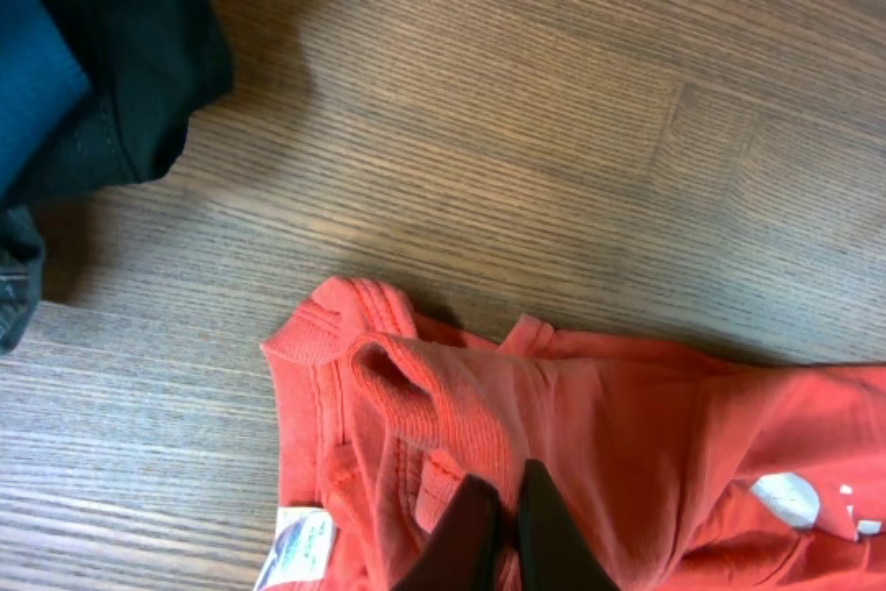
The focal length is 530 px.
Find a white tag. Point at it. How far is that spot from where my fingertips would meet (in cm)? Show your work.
Where the fingertips would meet: at (507, 485), depth ~ 9.5 cm
White tag: at (305, 527), depth ~ 21.1 cm
Forward = object depth - fingertip depth = 21.1 - 9.5 = 11.6 cm
Right of the fingertips ~ -8.1 cm
Down from the fingertips ~ 5.8 cm
Straight-line distance = sqrt(forward**2 + right**2 + down**2) = sqrt(11.6**2 + (-8.1)**2 + 5.8**2) = 15.3 cm
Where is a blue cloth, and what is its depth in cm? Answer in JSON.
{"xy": [36, 79], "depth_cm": 11.6}
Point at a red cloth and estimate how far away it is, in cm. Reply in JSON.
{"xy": [663, 429], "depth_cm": 22.1}
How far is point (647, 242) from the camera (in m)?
0.222
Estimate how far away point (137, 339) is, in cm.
19.4
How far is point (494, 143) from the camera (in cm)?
20.1
